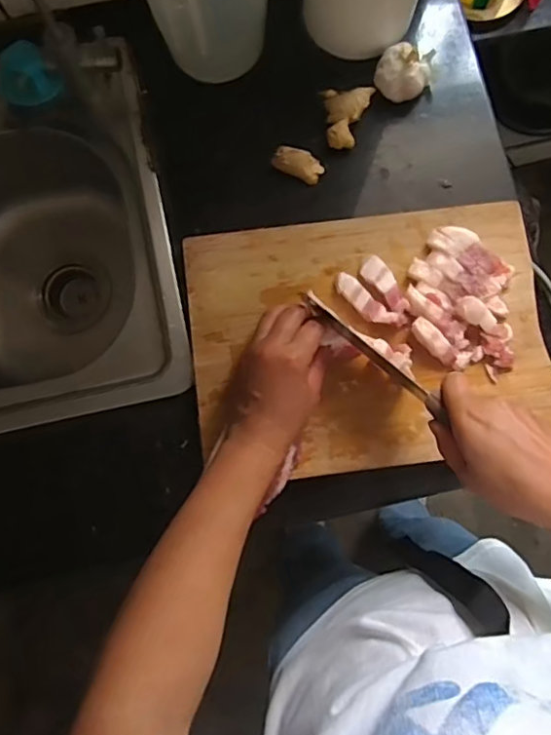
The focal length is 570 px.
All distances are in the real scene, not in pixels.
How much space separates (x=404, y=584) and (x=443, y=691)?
0.232m

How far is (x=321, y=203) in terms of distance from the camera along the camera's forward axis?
0.580 m

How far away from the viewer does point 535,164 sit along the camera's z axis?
1.268 meters

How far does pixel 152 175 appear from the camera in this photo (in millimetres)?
575

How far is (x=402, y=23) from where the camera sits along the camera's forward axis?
0.556 meters

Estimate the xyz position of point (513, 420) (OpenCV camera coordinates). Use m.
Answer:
(0.174, 0.038, 0.418)

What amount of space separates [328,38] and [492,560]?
0.538m

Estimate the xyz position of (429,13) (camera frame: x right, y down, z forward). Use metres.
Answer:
(0.169, -0.388, 0.582)

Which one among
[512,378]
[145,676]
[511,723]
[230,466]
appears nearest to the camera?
[511,723]

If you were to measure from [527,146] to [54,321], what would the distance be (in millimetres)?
1090

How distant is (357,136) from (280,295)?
0.192m

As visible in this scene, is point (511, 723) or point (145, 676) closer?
point (511, 723)

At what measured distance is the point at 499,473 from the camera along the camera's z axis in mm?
401

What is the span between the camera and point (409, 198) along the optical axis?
1.890ft

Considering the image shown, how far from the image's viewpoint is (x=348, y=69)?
1.892 ft

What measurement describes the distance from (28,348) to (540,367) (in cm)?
61.2

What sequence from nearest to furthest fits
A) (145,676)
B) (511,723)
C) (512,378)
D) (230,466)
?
(511,723) < (145,676) < (230,466) < (512,378)

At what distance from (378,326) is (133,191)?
287 mm

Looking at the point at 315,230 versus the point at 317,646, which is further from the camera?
the point at 315,230

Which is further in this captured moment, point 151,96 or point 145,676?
point 151,96

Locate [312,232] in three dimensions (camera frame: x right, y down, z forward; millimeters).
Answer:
(37, -135, 555)

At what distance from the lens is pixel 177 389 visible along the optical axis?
563 mm

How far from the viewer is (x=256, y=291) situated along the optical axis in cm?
55.1
